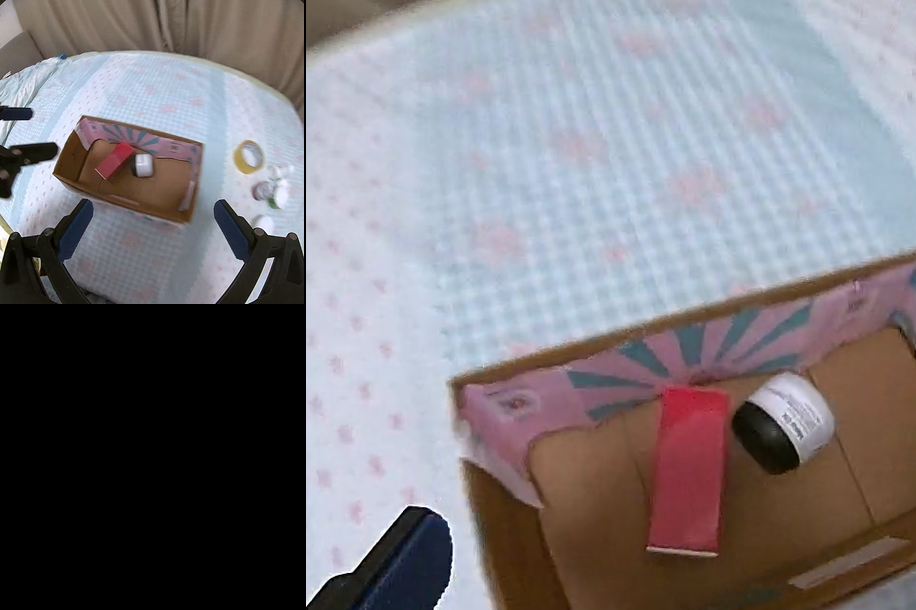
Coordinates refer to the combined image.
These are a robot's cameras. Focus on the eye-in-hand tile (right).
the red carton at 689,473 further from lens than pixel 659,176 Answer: no
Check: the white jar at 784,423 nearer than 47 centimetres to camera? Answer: yes
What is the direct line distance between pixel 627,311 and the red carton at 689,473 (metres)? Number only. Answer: 0.130
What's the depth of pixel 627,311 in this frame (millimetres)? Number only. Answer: 408
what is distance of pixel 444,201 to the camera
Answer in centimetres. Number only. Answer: 47.4
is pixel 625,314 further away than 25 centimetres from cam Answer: yes
